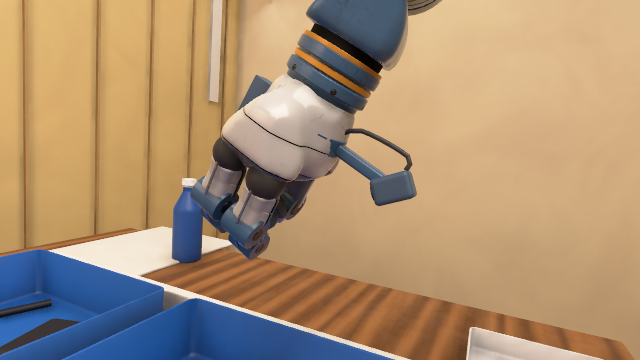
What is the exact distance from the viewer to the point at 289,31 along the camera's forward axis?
1726 millimetres

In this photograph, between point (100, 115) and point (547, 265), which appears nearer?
point (100, 115)

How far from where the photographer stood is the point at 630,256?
4.023ft

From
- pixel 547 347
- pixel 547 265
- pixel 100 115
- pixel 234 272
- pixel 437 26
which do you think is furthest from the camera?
pixel 437 26

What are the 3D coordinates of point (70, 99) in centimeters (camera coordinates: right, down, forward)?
(-79.6, -25.7, 114.9)

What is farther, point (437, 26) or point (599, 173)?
point (437, 26)

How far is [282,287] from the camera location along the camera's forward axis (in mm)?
720

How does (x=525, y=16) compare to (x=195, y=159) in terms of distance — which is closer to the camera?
(x=525, y=16)

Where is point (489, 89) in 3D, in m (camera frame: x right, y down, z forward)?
(0.649, -0.347, 1.379)

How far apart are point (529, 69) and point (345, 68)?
138.2 cm

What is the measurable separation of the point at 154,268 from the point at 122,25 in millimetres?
972

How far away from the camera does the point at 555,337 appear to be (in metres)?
0.594

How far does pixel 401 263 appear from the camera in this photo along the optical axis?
1.561 meters

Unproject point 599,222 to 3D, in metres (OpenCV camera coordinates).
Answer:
(0.976, 0.148, 1.257)

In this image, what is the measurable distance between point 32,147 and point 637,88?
6.300ft

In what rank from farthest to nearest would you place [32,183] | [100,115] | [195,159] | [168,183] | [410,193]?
1. [195,159]
2. [168,183]
3. [100,115]
4. [32,183]
5. [410,193]

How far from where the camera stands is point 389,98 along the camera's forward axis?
1.542m

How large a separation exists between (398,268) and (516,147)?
67.9cm

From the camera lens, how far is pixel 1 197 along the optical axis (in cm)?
101.1

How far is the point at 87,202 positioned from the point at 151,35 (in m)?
0.666

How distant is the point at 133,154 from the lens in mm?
1374

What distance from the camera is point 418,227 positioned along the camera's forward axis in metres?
1.521
